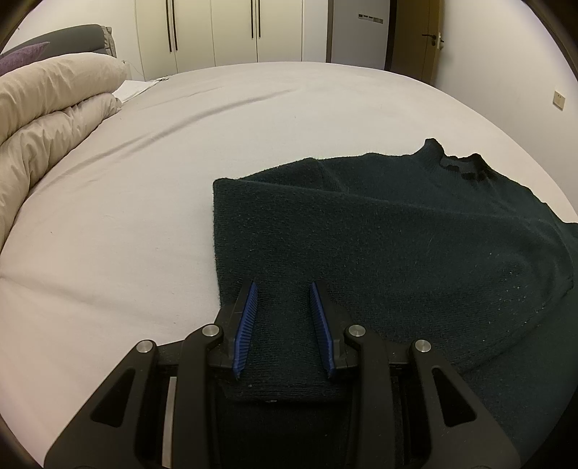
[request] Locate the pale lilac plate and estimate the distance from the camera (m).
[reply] There isn't a pale lilac plate in this view.
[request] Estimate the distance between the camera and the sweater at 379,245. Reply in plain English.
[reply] Its depth is about 0.131 meters.
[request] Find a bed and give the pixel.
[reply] 180,162
